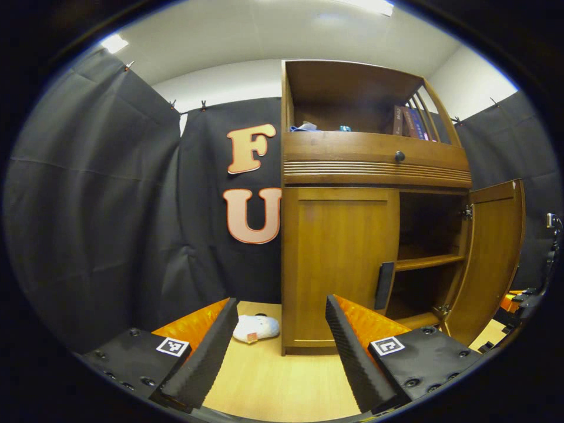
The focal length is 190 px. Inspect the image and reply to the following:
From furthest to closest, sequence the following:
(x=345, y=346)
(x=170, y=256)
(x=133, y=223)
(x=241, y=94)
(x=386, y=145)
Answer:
(x=241, y=94) > (x=170, y=256) > (x=133, y=223) > (x=386, y=145) > (x=345, y=346)

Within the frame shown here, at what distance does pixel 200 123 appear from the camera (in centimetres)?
101.6

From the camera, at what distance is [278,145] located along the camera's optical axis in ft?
3.130

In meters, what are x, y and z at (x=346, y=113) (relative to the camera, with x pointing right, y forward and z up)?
(0.330, 0.805, 0.575)

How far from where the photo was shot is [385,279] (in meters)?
0.391

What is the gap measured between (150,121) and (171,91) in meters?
0.854

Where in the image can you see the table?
(282, 381)

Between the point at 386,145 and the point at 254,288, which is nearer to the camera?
the point at 386,145

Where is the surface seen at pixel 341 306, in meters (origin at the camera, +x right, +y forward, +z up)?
(0.046, 0.124, -0.083)

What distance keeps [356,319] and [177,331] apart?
0.385ft

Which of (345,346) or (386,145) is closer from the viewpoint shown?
(345,346)

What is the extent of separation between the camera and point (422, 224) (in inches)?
25.48

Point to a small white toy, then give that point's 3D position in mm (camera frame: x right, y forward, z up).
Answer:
[256,328], at (-92, 554, -477)

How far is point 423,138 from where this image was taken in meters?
0.539

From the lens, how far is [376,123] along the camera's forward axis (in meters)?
0.782

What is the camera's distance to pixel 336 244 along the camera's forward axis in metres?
0.418

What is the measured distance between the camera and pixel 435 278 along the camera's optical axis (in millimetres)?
498

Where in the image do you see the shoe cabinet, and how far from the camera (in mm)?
(376, 170), 404 mm

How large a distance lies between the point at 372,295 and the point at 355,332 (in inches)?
16.16

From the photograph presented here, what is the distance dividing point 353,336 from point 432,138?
82.0cm
